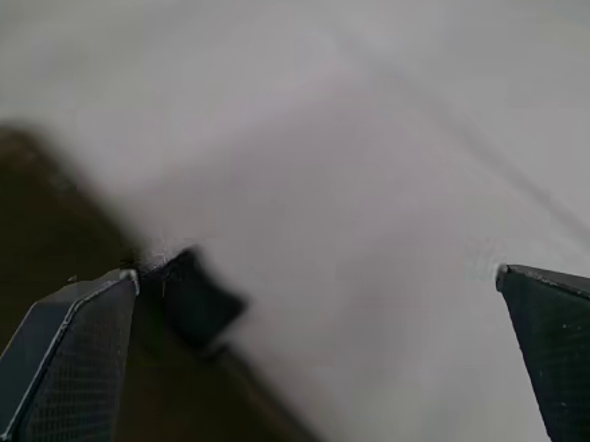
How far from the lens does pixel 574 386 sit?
8.2 centimetres

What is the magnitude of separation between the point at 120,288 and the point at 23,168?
0.467ft

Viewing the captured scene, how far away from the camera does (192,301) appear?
19.3cm

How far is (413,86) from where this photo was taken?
0.295 metres

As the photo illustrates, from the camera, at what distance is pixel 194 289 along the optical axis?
196mm

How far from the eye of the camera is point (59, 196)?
20.4 centimetres

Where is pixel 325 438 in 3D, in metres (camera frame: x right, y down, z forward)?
(0.010, 0.073, 0.174)

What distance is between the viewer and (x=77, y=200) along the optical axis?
0.204m

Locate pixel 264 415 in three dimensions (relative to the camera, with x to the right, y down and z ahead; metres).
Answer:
(-0.010, 0.065, 0.174)

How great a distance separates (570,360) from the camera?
8.3 cm

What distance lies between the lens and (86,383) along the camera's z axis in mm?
72

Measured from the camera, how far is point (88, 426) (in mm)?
71

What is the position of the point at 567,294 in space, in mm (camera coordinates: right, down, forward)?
(42, 11, 85)
